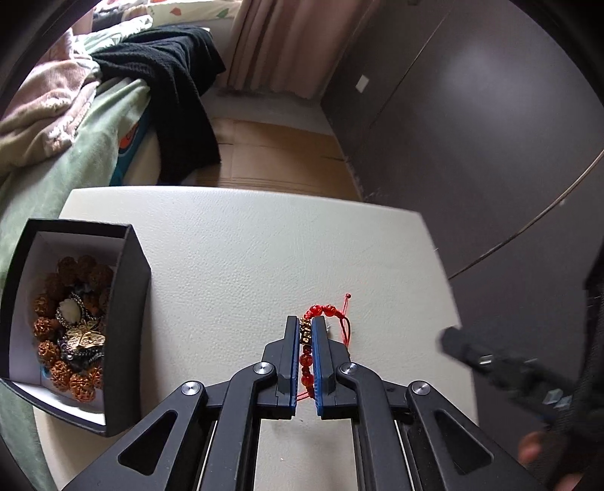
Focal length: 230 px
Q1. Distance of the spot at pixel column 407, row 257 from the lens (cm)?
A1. about 24.6 centimeters

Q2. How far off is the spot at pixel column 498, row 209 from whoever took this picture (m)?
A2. about 0.419 meters

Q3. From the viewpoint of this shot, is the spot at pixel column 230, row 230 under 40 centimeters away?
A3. yes

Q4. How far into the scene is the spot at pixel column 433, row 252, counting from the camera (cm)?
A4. about 26.6 centimeters

